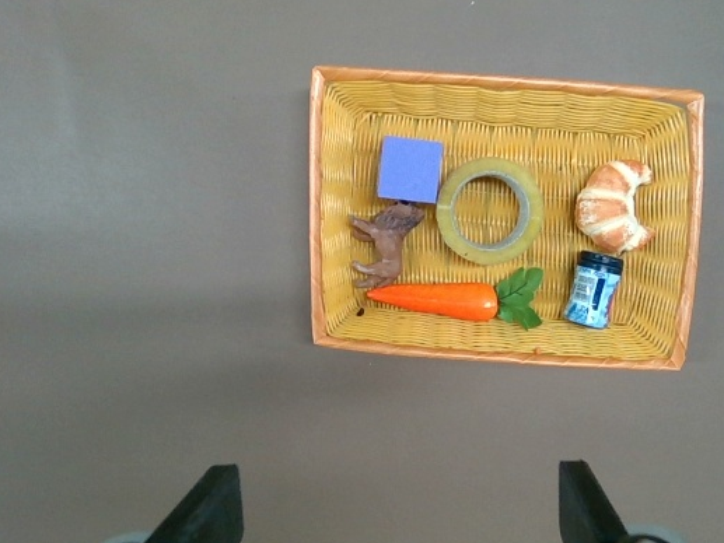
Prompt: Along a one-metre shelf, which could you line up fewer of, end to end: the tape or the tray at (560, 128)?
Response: The tray

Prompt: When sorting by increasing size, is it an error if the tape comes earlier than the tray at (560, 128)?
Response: No

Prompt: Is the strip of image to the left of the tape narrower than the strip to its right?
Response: No

